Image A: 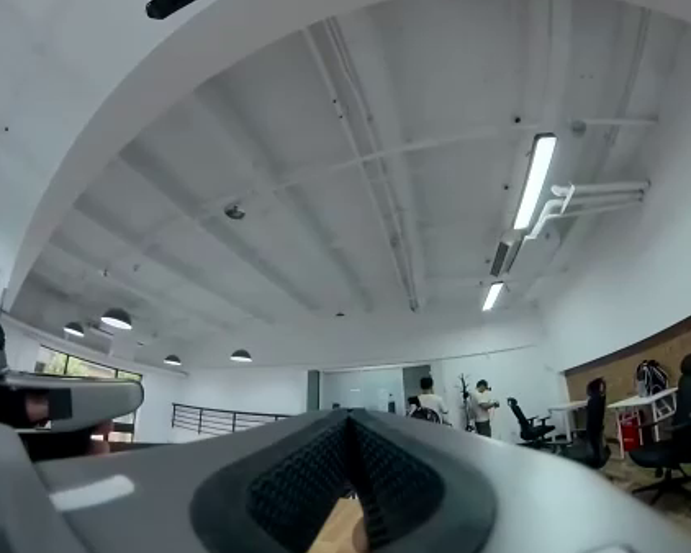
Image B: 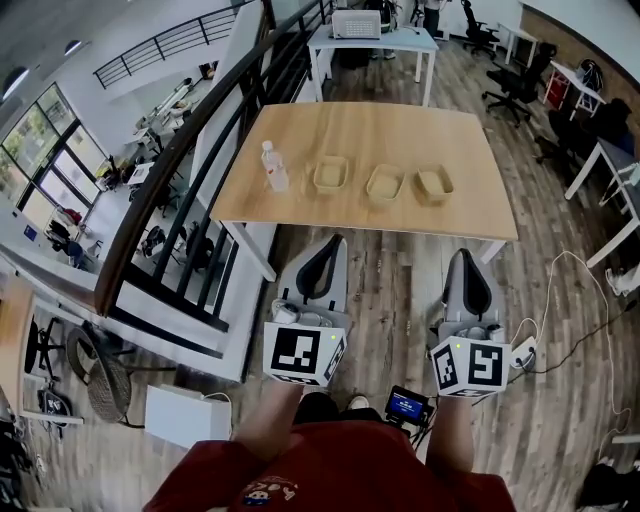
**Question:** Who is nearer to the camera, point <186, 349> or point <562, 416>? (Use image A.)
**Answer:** Point <562, 416>

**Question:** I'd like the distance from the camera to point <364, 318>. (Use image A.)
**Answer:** 19.9 feet

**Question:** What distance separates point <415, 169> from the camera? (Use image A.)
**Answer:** 8.1 feet

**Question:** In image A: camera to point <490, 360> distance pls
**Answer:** 15.2 feet

